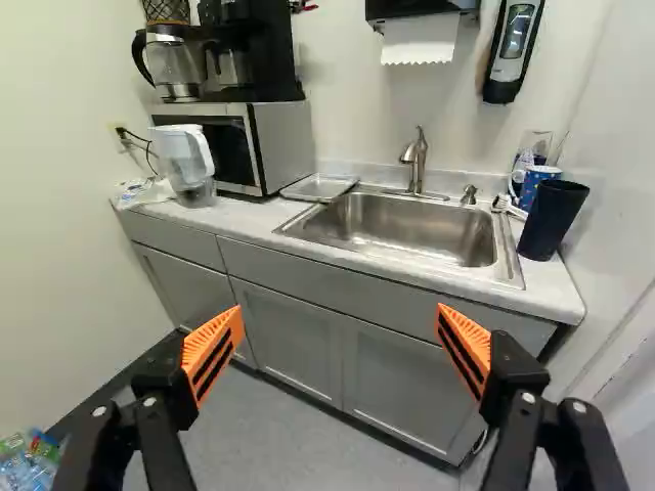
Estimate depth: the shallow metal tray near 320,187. approximately 954 mm
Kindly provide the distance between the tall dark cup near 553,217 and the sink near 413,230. approximately 457 mm
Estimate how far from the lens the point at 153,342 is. approximately 1235 mm
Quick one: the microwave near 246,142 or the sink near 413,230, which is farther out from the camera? the sink
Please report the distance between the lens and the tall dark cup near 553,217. approximately 491 mm
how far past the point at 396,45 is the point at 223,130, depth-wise approximately 106 mm
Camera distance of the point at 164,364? approximately 115 mm
